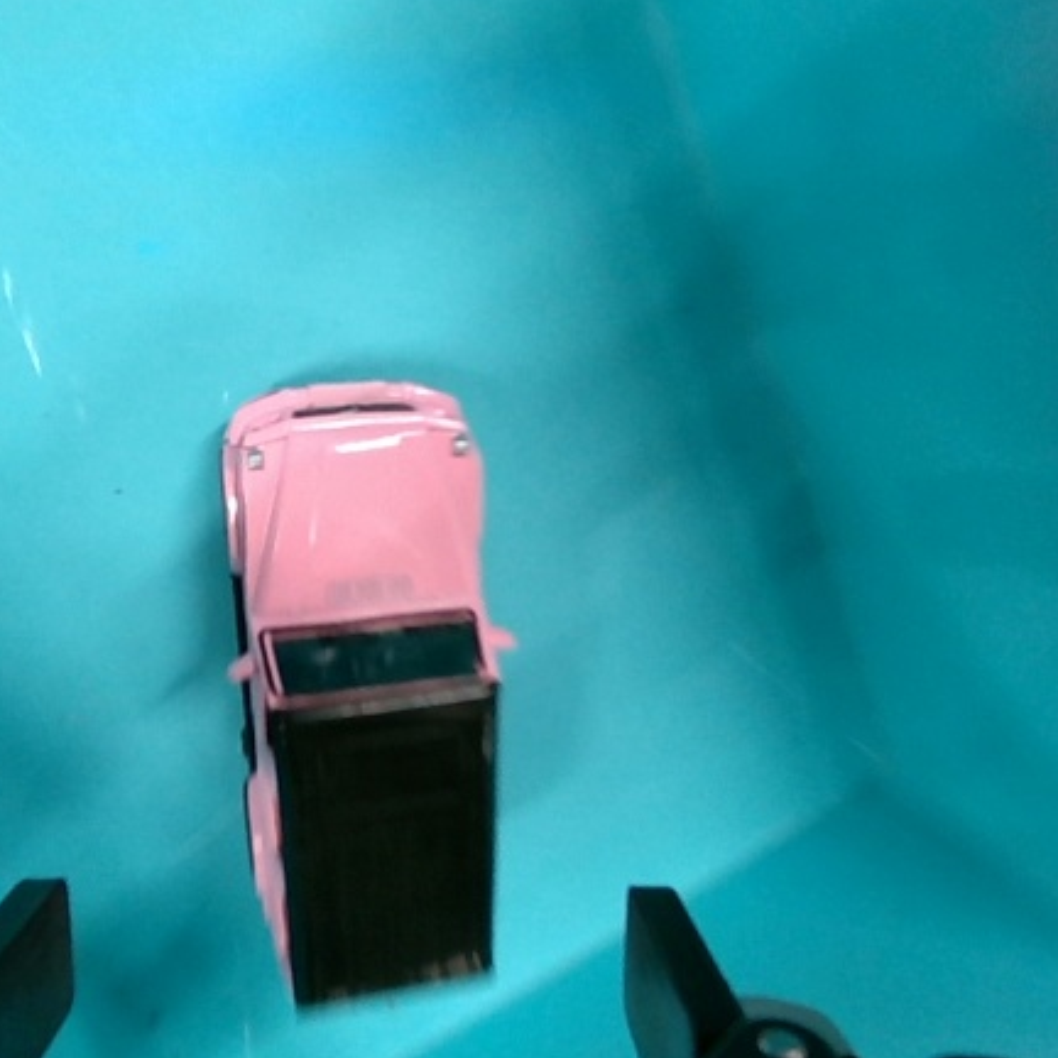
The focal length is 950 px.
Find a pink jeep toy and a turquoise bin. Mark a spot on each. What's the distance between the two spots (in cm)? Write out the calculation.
Pink jeep toy: pixel (368, 674), depth ≈ 18.1 cm
Turquoise bin: pixel (792, 270), depth ≈ 20.0 cm
Offset across the image ≈ 12.2 cm
Depth offset = 20.0 − 18.1 = 1.9 cm
Distance = √(offset across the image² + depth offset²) = √(12.2² + 1.9²) = 12.3 cm
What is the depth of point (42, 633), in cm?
20.5
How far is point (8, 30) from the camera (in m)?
0.17
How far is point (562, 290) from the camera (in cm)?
20.6
